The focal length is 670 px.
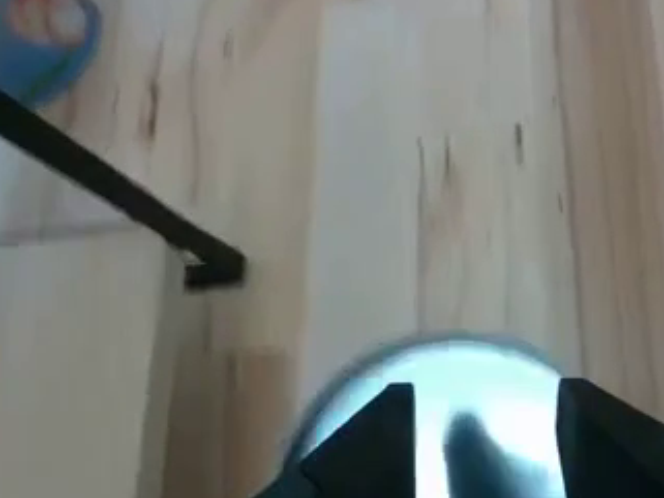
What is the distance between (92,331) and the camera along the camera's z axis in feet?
0.752

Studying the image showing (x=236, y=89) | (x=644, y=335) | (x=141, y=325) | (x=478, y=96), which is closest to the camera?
(x=644, y=335)

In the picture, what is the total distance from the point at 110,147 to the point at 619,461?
0.944ft

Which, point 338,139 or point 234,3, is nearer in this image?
point 338,139

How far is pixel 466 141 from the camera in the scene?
248mm

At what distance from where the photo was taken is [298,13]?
30.4 centimetres

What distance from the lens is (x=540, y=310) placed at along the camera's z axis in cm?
21.4

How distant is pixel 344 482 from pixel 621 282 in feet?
0.547

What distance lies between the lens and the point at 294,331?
9.82 inches

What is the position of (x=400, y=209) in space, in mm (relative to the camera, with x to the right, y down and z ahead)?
(26, -14, 249)

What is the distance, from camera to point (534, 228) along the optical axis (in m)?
0.226

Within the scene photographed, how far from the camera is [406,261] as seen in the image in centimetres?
24.1

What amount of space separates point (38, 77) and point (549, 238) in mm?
247

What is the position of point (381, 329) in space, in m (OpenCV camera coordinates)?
(0.018, 0.029, 0.235)

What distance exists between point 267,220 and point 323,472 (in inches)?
8.05

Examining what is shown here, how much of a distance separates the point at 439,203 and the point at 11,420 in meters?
0.161

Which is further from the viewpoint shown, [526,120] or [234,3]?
[234,3]

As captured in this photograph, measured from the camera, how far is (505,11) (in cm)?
26.1

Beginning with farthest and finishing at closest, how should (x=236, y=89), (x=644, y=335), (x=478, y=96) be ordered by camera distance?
(x=236, y=89), (x=478, y=96), (x=644, y=335)

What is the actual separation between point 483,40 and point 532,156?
5.6 cm

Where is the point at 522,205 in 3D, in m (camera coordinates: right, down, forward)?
(0.067, -0.015, 0.230)

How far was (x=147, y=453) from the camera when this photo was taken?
0.680 feet

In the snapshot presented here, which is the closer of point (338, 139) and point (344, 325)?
point (344, 325)
